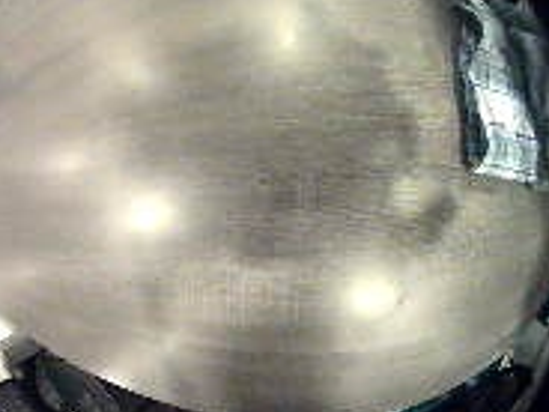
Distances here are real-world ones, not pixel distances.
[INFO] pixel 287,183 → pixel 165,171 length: 0.093 m
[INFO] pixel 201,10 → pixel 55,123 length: 0.191 m
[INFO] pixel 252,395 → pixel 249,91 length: 0.263 m
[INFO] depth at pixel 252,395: 0.177 m
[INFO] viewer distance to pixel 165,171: 0.157 m
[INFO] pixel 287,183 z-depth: 0.160 m
